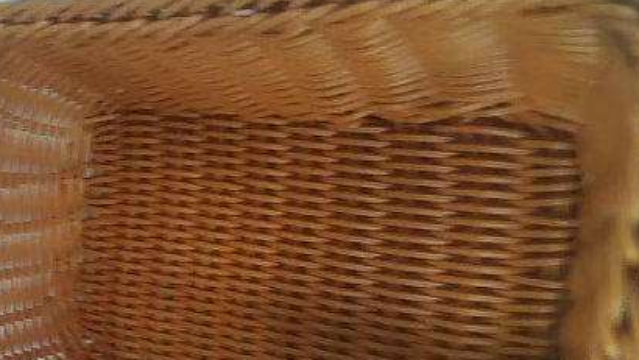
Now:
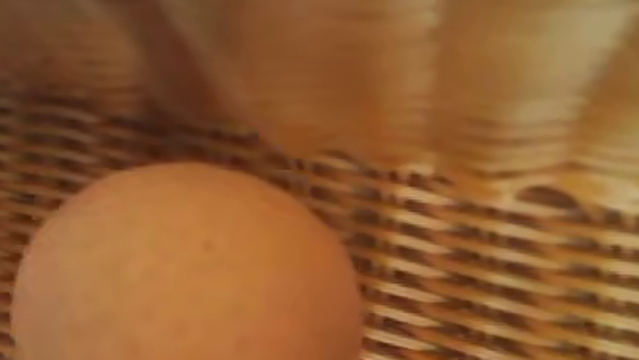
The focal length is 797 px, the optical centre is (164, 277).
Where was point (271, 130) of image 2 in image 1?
[239, 109]
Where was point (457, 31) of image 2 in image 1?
[267, 52]
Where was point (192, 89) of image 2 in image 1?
[192, 95]
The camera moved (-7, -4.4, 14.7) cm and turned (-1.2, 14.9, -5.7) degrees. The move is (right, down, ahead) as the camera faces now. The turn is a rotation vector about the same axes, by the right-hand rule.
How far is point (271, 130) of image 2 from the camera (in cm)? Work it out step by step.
Same point in image 1: (239, 109)
Lens distortion: small
Without the rotation = (239, 109) rotated by (1.2, -14.9, 5.7) degrees = (48, 88)
Shift in x = 48 - 271 = -223 px
Pixels from centre = 48 - 164 = -116 px
Depth = (focal length * move right - pixels from centre * move ahead) / shift = (797 * (-7) - (-116) * 14.7) / (-223) = (-5579 - (-1705.2)) / (-223) = -3873.8 / (-223) = 17.4 cm
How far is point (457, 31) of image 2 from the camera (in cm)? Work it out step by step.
Same point in image 1: (267, 52)
Lens distortion: small
Without the rotation = (267, 52) rotated by (1.2, -14.9, 5.7) degrees = (82, 36)
Shift in x = 82 - 457 = -375 px
Pixels from centre = 82 - 164 = -82 px
Depth = (focal length * move right - pixels from centre * move ahead) / shift = (797 * (-7) - (-82) * 14.7) / (-375) = (-5579 - (-1205.4)) / (-375) = -4373.6 / (-375) = 11.7 cm
